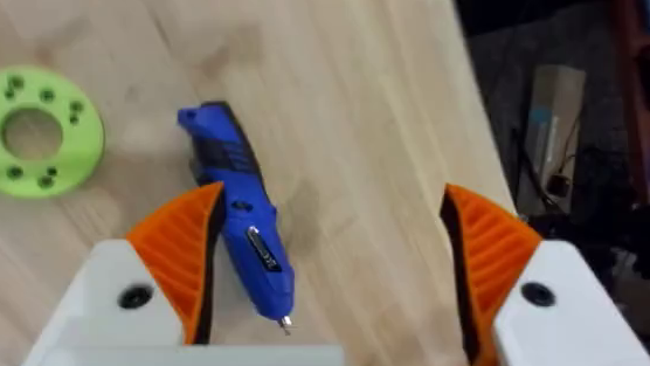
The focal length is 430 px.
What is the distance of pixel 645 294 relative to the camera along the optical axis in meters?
2.065

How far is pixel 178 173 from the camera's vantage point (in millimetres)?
369

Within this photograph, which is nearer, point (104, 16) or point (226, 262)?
point (104, 16)

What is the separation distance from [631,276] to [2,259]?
2.599 m

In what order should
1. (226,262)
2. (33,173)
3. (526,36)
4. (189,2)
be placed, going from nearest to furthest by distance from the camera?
(33,173), (189,2), (226,262), (526,36)

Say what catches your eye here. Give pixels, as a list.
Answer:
- screwdriver (241, 211)

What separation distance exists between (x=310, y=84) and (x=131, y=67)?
0.533 feet

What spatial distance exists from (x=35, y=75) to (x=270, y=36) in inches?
7.52

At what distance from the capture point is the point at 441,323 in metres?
0.552

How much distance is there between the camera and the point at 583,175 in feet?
7.812

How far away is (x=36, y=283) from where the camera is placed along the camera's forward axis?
0.326 m

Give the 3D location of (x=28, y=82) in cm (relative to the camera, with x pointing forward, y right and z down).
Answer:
(29.3, -20.2, -6.9)

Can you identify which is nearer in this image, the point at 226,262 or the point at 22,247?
the point at 22,247

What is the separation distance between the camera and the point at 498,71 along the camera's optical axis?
199.7 centimetres

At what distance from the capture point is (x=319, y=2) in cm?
42.1

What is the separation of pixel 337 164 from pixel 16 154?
274 millimetres

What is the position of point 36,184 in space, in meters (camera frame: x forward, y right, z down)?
(0.302, -0.203, 0.001)

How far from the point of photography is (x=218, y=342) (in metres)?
0.403
